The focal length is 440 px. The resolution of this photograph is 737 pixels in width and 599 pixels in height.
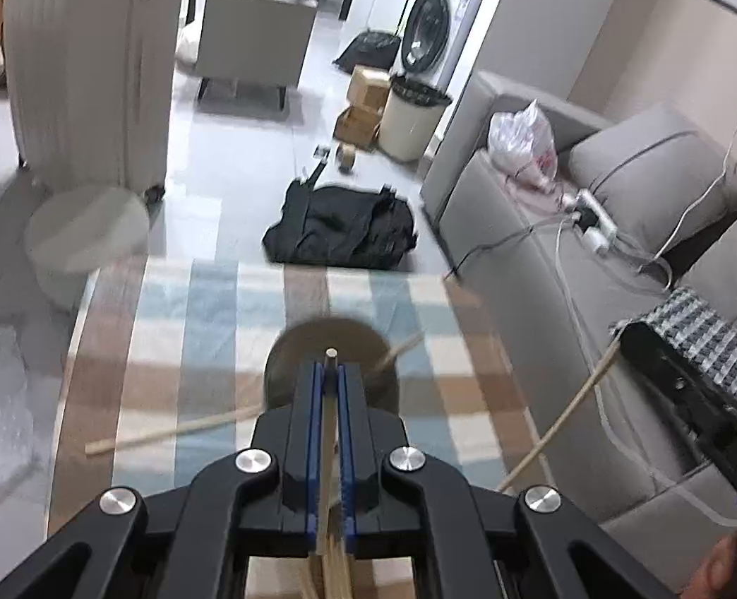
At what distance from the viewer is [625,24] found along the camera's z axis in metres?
1.264

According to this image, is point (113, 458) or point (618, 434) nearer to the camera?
point (113, 458)

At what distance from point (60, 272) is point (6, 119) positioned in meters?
1.099

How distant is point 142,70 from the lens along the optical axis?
737 mm

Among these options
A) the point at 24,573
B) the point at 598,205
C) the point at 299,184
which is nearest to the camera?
the point at 24,573

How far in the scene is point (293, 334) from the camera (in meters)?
0.314

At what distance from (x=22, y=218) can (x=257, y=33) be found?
1061mm

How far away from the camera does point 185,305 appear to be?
496mm

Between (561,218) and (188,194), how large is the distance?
100.9 cm

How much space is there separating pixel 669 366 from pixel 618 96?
170.3 centimetres

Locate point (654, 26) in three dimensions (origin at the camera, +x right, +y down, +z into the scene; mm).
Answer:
(1119, -983, 1131)

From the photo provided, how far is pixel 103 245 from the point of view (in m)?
0.707

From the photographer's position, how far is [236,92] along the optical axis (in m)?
1.662

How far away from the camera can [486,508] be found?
2.87 inches

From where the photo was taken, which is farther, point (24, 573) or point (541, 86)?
point (541, 86)

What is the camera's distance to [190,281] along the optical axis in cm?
52.3

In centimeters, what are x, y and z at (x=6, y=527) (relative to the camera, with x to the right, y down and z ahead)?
(-58.1, 39.9, 45.6)

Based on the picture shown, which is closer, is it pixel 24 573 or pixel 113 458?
pixel 24 573

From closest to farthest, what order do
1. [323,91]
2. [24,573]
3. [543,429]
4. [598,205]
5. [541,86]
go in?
[24,573] → [543,429] → [598,205] → [541,86] → [323,91]

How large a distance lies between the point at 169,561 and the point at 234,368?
434 mm

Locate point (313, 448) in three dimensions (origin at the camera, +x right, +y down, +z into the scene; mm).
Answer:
(-11, 31, 86)

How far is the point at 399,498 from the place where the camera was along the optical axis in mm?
76

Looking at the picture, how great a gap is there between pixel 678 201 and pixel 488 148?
0.553 metres
